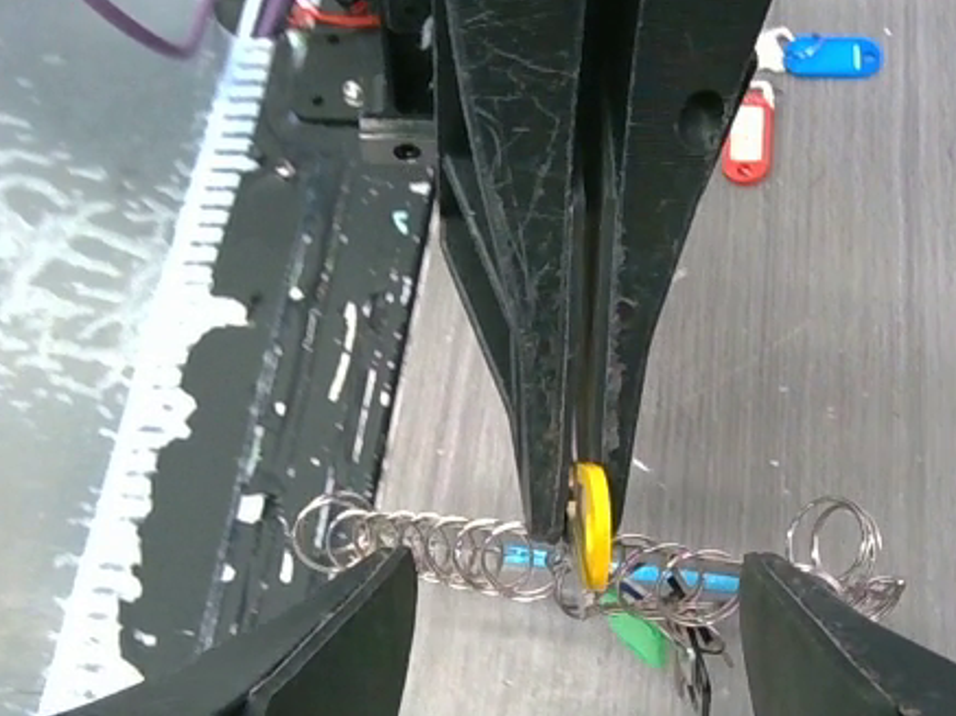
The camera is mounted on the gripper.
**Question:** If a spotlight crossed the photo starting at the left edge, would it light the red-tagged key at column 753, row 130 before or after lighting the centre?
**Answer:** after

**Question:** Taking rightward in the camera view as positive, is the sideways position of the blue-tagged key at column 810, row 53 minus that of the gripper negative or positive?
**Answer:** positive

